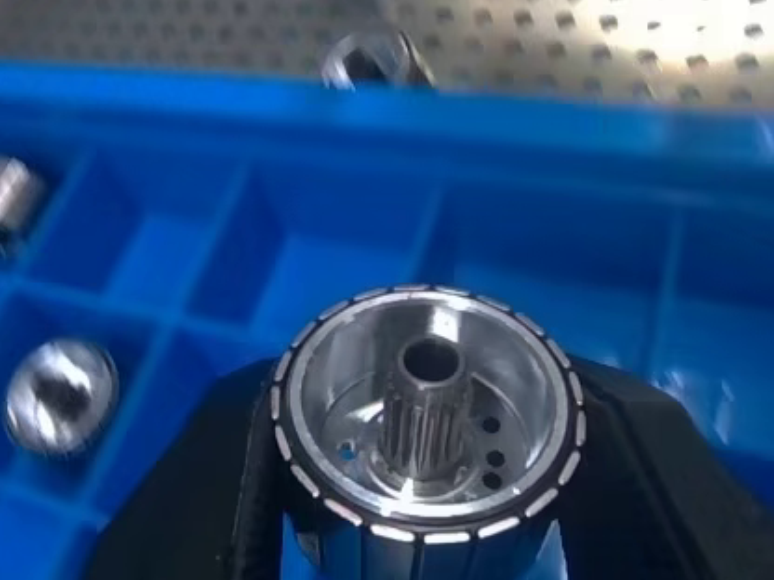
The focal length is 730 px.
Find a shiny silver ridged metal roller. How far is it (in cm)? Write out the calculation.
Position in the image: (428, 409)
Edges: (288, 469), (584, 424)
Size in pixels = sqrt((584 - 288)^2 + (469 - 424)^2) = 299 px
Real size ≈ 3.4 cm
Depth = focal length * real size / size in pixels = 730 * 3.4 / 299 = 8.3 cm
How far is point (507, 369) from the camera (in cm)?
9.2
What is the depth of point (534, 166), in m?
0.165
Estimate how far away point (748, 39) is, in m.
0.239
